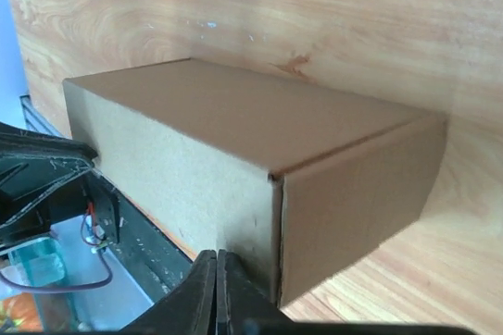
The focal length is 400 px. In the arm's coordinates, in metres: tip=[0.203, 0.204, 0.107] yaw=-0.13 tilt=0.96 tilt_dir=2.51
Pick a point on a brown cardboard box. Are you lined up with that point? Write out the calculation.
Brown cardboard box: at (280, 167)
Where the gripper would land, going straight down: (356, 191)
Error right in the picture ~ 0.031 m, after correcting for the viewing angle (in raw pixels, the point is left of the landing spot)
Error up in the picture ~ 0.044 m
Picture right, in the arm's axes = (cos(yaw), sin(yaw)) = (cos(-0.13), sin(-0.13)) = (0.992, -0.130)
Picture up, in the arm's axes = (-sin(yaw), cos(yaw)) = (0.130, 0.992)
Move = error right * picture right + error up * picture up = 0.031 * (0.992, -0.130) + 0.044 * (0.130, 0.992) = (0.036, 0.040) m
Target = tip + move = (0.203, 0.204) + (0.036, 0.040) = (0.239, 0.244) m
Distance to move = sqrt(0.036**2 + 0.040**2) = 0.054 m
Lined up (within 0.02 m)? 0.054 >= 0.02, so no
